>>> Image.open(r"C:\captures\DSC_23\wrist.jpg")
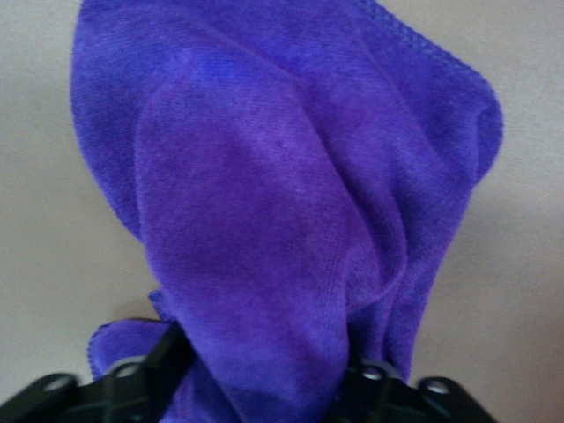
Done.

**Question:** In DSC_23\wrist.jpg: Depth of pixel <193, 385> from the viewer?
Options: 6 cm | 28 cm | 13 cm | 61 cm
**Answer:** 13 cm

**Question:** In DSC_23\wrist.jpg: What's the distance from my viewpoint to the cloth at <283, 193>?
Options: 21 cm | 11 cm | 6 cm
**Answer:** 11 cm

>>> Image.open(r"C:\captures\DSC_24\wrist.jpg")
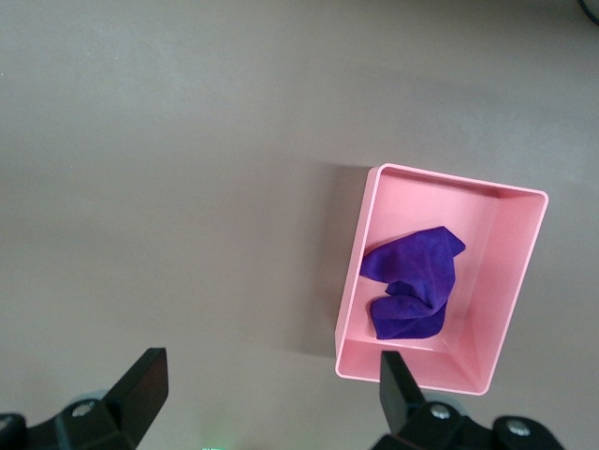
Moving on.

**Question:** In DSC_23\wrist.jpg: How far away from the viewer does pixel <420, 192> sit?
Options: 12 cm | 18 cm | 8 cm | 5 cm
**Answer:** 12 cm

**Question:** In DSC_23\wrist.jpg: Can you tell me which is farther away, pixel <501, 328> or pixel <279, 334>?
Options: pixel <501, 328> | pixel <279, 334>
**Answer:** pixel <501, 328>

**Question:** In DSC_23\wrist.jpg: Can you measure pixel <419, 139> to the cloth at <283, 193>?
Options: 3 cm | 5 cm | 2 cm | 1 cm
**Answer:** 5 cm

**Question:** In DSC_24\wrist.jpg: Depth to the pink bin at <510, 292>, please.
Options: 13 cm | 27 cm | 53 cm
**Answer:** 53 cm

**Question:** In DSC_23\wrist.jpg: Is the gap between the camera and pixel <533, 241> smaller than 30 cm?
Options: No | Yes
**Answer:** Yes

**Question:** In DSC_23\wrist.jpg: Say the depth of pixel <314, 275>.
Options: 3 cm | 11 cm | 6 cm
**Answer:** 11 cm

